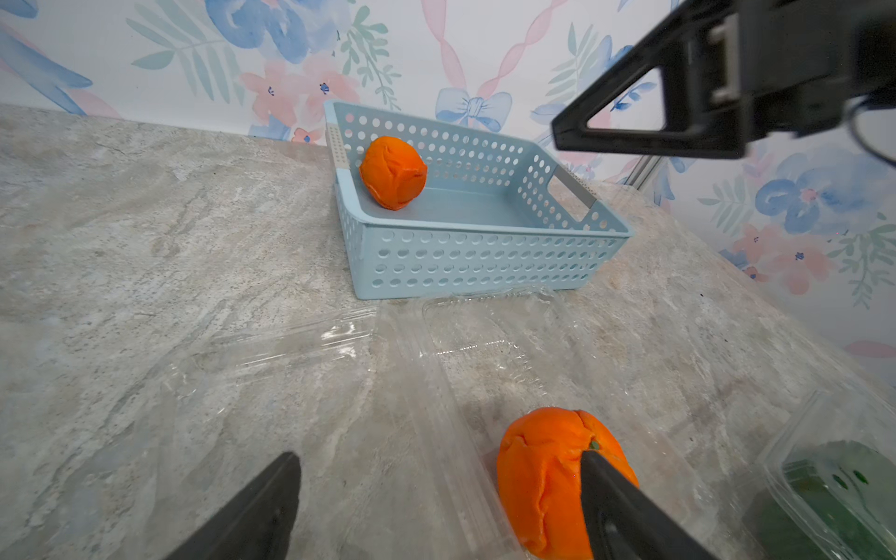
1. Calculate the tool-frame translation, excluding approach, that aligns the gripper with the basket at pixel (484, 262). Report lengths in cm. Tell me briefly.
You'd move 3.8 centimetres to the right and 2.3 centimetres down.
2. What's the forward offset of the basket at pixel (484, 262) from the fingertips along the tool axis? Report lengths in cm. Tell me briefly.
19.7 centimetres in the pointing direction.
